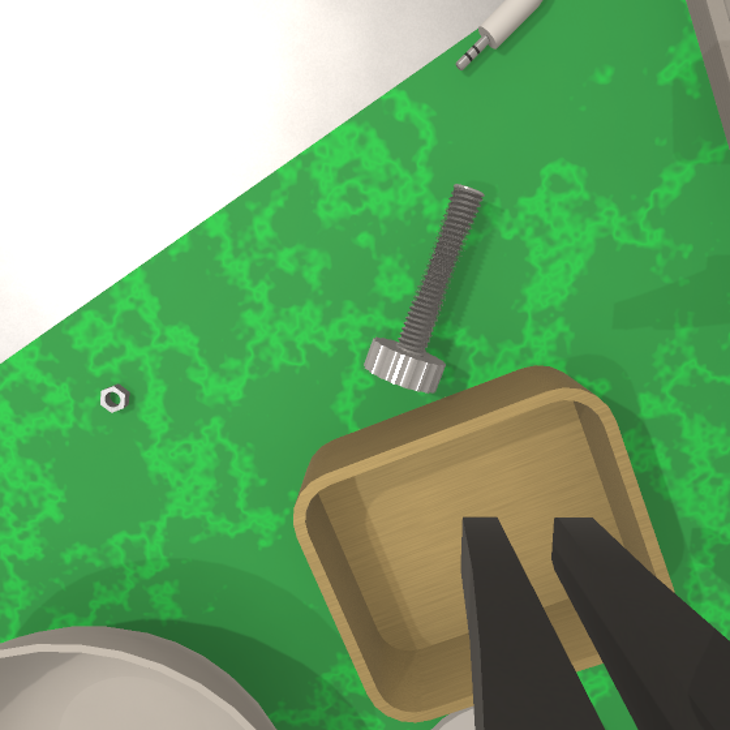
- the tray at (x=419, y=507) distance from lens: 0.262 m
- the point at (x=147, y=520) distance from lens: 0.270 m
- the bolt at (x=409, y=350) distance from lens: 0.233 m
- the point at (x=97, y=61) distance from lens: 0.236 m
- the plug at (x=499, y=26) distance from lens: 0.221 m
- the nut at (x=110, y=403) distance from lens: 0.258 m
